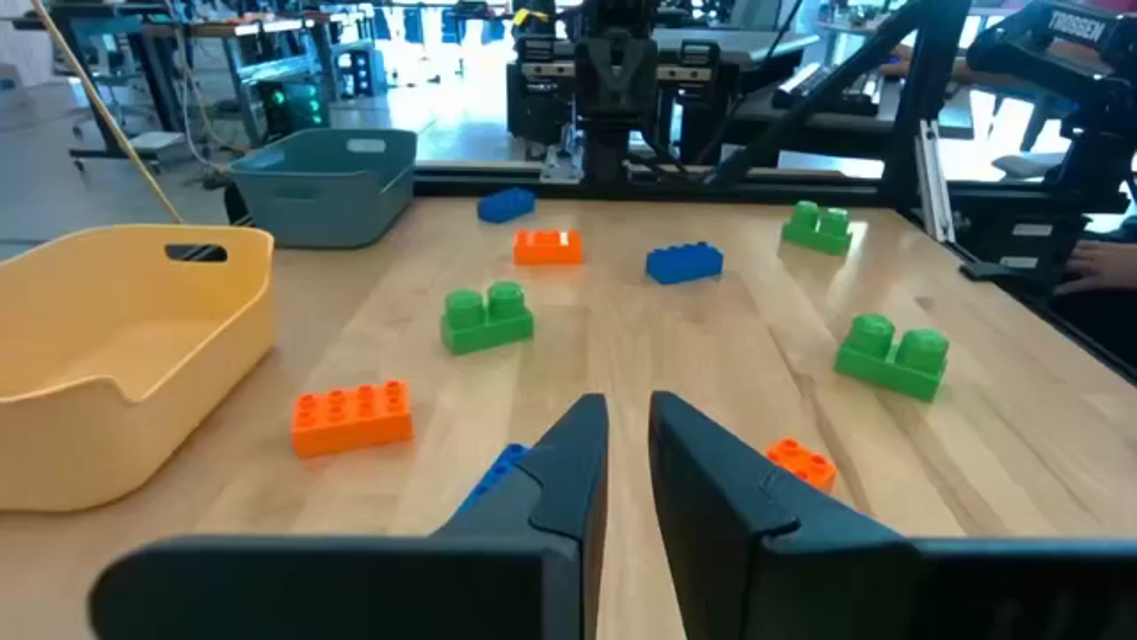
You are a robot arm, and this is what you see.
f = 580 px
If a flash went off at the camera, which object would its light reach first, the orange-red block at x=349, y=418 or the blue block at x=684, y=264?
=> the orange-red block
If this photo were converted to a disparity image with closer points shown lighter, which would be darker, the blue block at x=684, y=264 or the orange-red block at x=349, y=418?
=> the blue block
If the photo were cut vertically halfway between the orange-red block at x=349, y=418 and the blue block at x=684, y=264, would the blue block at x=684, y=264 be on the right or left piece?
=> right
To tow the blue block at x=684, y=264 over to the orange-red block at x=349, y=418, which way should the robot drag it, right or left?
=> left
